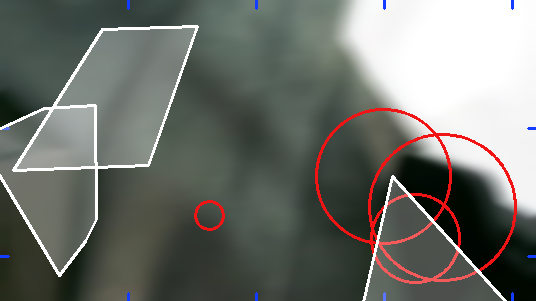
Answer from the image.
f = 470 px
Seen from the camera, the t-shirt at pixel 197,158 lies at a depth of 9.8 cm.
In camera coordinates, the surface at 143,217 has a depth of 9.5 cm.
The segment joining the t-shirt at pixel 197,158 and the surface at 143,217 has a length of 1.7 cm.
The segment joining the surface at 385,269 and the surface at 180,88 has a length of 5.7 cm.
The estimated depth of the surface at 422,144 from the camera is 11.7 cm.
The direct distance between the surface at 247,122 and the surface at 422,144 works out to 4.5 cm.
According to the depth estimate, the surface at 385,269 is 9.6 cm from the camera.
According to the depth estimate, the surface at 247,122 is 10.0 cm from the camera.
